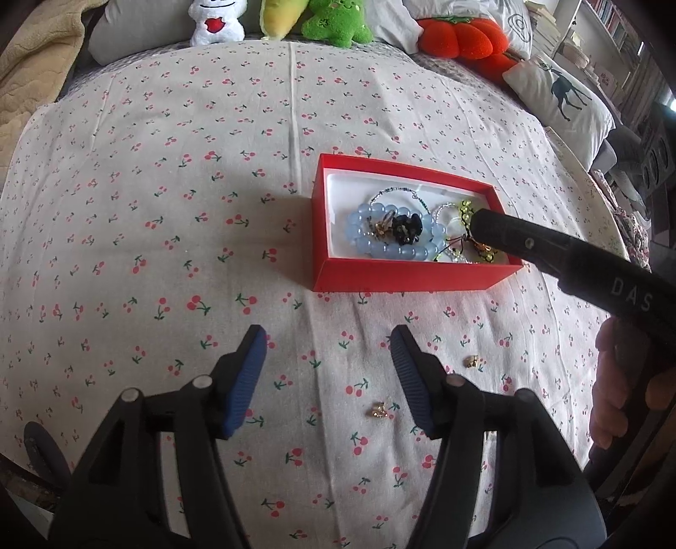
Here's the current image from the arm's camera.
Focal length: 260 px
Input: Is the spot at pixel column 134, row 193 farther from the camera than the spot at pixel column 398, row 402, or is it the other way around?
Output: the spot at pixel column 134, row 193
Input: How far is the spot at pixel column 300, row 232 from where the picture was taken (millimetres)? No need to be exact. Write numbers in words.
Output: two hundred thirteen millimetres
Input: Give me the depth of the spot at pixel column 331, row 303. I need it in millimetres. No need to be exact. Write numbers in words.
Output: one hundred ninety-six millimetres
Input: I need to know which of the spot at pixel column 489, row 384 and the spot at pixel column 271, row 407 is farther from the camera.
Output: the spot at pixel column 489, row 384
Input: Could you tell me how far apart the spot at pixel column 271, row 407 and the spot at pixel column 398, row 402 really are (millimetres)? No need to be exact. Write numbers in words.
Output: ninety-two millimetres
